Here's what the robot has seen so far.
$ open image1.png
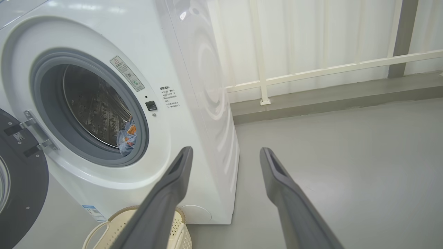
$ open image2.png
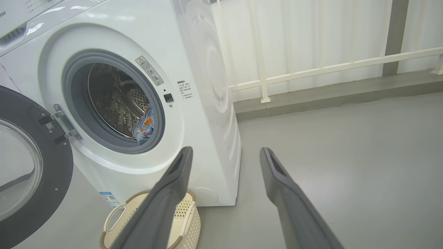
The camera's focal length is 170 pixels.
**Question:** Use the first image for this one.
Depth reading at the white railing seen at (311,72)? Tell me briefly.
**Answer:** Roughly 1170 millimetres.

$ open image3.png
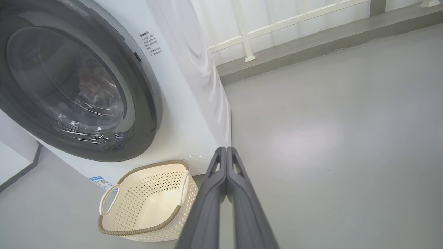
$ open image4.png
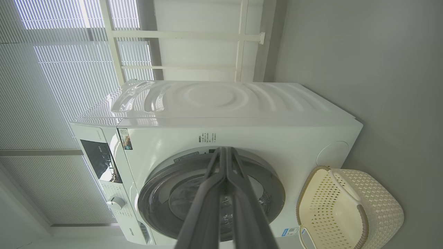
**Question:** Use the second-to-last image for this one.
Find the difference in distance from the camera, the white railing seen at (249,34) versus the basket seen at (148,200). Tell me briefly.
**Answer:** The gap is 500 millimetres.

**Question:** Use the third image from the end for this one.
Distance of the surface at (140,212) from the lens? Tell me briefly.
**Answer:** 65 millimetres or so.

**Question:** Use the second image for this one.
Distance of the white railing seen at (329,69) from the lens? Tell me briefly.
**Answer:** 1208 millimetres.

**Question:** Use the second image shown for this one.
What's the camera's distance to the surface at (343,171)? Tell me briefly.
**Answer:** Close to 691 millimetres.

